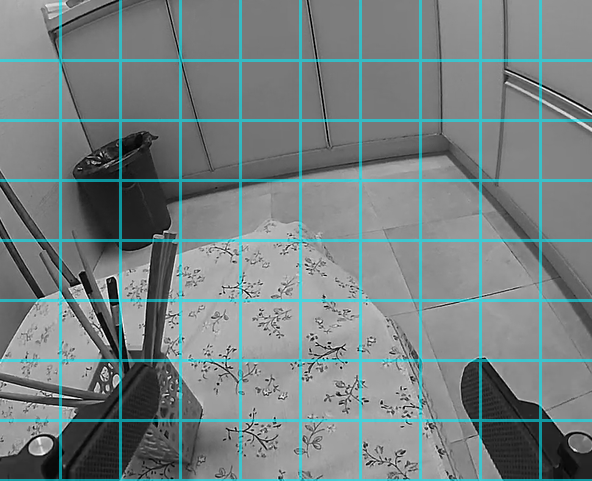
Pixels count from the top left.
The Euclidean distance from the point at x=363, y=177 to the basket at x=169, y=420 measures 106 cm.
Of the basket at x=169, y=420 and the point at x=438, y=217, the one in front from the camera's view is the basket at x=169, y=420.
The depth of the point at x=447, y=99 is 111 cm.
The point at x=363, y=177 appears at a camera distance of 122 cm.
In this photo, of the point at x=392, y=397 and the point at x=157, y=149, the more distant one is the point at x=157, y=149.
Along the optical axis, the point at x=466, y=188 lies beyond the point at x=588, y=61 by 64 cm.
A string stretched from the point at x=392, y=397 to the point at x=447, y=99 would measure 107 cm.
